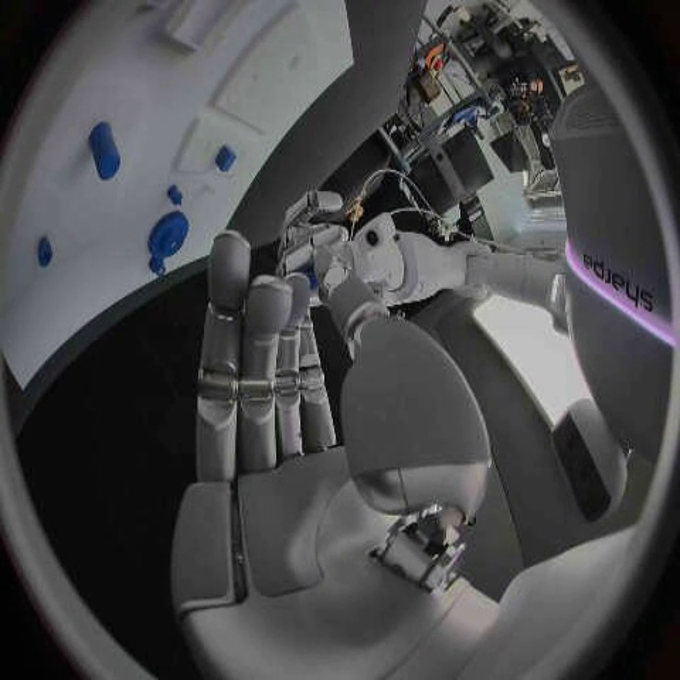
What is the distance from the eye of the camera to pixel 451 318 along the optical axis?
7.879ft

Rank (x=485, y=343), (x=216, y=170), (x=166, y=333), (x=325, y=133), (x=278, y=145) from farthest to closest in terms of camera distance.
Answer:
(x=485, y=343) → (x=166, y=333) → (x=325, y=133) → (x=278, y=145) → (x=216, y=170)

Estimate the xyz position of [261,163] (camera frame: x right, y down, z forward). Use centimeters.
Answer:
(-12.2, -23.8, 25.7)

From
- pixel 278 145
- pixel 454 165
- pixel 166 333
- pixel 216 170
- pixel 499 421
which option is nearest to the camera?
pixel 216 170

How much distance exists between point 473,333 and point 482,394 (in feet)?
2.406

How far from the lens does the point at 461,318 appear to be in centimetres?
227.2

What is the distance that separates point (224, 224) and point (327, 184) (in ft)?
3.567

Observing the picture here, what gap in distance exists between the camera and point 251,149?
0.207m

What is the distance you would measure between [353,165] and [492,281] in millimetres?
1152

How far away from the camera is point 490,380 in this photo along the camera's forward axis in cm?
151.4

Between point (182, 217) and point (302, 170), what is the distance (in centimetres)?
33.2

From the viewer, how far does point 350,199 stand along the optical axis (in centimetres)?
125.6

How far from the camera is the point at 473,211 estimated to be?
243.4 centimetres

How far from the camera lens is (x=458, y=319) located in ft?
7.513

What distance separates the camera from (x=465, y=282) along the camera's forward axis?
0.371m

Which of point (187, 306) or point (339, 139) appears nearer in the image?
point (339, 139)

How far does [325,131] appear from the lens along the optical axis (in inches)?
12.65

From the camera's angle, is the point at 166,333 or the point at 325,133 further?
the point at 166,333

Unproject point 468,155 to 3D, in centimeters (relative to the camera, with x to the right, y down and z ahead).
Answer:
(78.3, -86.4, 75.5)

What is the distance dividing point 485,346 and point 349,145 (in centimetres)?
218.4

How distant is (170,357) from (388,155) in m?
1.535

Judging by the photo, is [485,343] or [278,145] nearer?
[278,145]

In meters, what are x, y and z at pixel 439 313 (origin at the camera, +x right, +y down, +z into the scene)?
(1.589, -0.313, 2.617)
